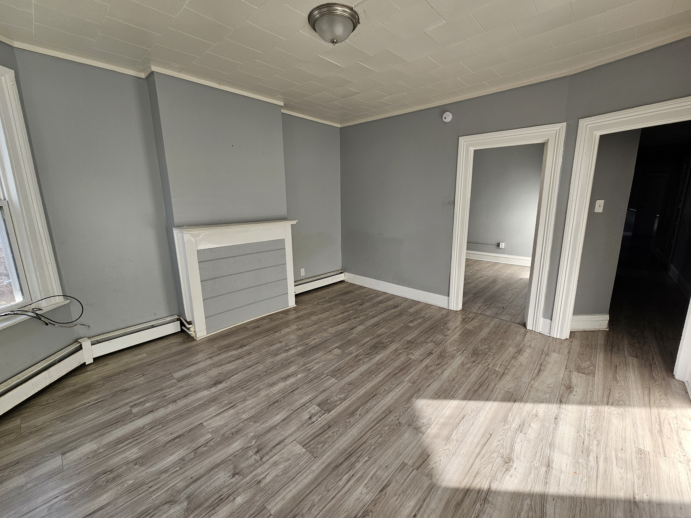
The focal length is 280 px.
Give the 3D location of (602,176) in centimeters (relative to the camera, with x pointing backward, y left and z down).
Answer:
(-274, -252, -81)

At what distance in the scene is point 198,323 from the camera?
115 inches

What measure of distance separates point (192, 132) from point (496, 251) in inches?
248

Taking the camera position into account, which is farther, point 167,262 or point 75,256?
point 167,262

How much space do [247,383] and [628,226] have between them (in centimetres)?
1333

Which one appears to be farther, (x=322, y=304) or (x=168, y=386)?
(x=322, y=304)

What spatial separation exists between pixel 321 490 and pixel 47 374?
2.35 metres

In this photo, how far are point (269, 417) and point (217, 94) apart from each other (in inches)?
120

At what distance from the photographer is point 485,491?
1.40 m

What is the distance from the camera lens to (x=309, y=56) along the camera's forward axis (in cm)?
229

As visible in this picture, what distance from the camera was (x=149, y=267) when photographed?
111 inches

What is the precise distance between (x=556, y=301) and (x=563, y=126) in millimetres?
1696

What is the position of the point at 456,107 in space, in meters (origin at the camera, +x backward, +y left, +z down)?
(-3.28, -1.30, -1.78)

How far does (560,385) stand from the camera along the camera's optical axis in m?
2.19

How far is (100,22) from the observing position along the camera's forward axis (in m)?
1.84

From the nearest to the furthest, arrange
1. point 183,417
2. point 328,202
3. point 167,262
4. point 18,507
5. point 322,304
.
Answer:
point 18,507
point 183,417
point 167,262
point 322,304
point 328,202

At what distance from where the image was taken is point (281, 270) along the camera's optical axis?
11.8ft

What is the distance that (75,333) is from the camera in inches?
97.4

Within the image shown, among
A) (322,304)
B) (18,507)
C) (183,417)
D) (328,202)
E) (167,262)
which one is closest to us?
(18,507)

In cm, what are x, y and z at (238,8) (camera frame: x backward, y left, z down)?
(-171, 66, -154)

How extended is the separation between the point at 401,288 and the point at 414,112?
2416 mm

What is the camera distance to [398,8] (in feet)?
5.62
